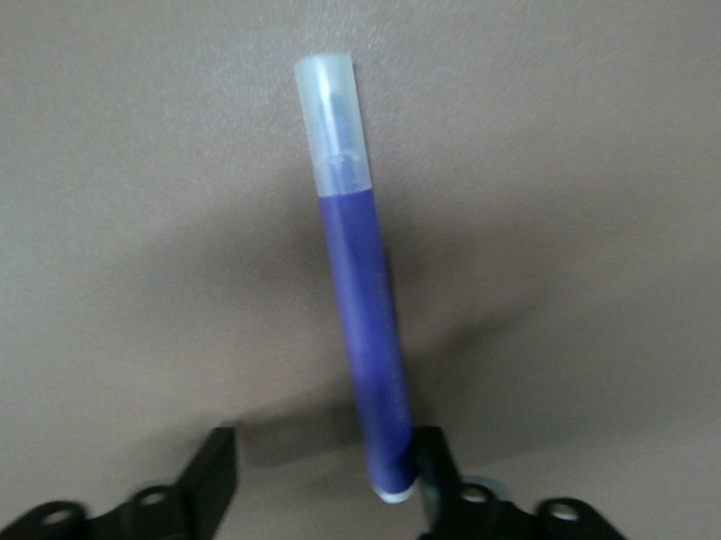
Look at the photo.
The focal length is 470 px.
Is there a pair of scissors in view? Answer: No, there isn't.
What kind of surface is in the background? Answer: A plain greyish-beige surface
At what distance from the camera does point (56, 301) appear? Reply in plain English. Answer: It's 5.6 in away.
Point (218, 39) from the dark purple pen at (358, 291), distance? Reply in plain English. Answer: Looks like 3.0 in.
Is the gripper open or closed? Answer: The gripper is open.
